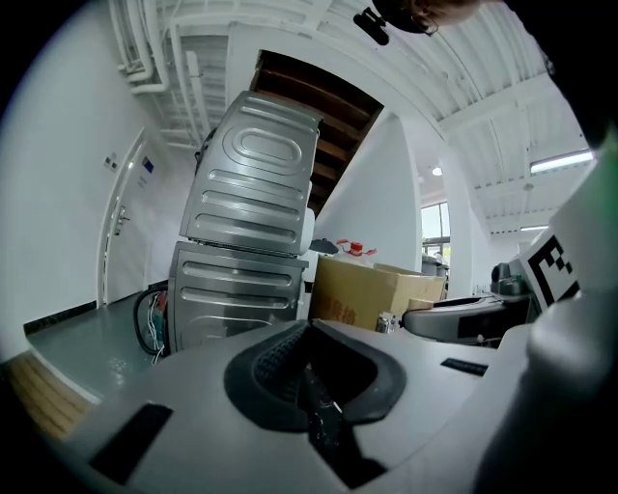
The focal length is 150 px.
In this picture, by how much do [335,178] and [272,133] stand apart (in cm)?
130.5

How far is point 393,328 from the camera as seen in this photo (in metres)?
0.371

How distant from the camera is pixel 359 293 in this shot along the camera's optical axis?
553 millimetres

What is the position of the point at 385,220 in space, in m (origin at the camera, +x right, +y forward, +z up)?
(0.644, 1.149, 0.237)

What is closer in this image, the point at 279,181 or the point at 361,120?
the point at 279,181

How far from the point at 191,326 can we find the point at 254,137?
0.811 meters

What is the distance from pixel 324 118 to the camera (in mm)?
1190

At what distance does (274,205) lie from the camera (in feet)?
1.849

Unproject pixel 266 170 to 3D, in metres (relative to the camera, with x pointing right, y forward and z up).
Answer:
(-0.179, 0.553, 0.326)

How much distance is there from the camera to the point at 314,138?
652 millimetres

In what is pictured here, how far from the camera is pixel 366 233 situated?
4.406 feet

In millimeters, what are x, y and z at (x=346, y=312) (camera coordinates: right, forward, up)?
(158, 595, -279)

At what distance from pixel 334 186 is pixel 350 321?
5.530 feet

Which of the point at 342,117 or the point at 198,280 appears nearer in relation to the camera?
the point at 198,280

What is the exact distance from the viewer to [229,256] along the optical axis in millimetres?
486

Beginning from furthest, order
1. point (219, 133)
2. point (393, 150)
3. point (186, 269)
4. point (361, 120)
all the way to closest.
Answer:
1. point (361, 120)
2. point (393, 150)
3. point (219, 133)
4. point (186, 269)

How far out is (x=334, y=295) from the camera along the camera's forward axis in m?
0.692

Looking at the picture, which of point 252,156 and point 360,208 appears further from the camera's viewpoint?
point 360,208

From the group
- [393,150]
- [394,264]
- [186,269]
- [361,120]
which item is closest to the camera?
[186,269]

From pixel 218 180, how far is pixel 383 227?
1194mm

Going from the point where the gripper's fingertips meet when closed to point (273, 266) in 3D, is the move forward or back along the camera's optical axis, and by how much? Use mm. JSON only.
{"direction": "forward", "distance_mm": 440}

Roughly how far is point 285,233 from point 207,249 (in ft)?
0.978

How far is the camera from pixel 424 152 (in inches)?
57.10

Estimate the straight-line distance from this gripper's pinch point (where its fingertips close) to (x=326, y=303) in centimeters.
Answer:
68.3

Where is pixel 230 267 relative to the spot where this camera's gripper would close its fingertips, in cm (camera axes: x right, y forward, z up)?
(-29.5, 37.6, -1.7)

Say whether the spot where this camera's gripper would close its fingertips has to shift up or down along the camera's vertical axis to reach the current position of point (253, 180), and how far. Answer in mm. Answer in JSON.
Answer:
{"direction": "up", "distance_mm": 322}

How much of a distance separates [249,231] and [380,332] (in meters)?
0.559
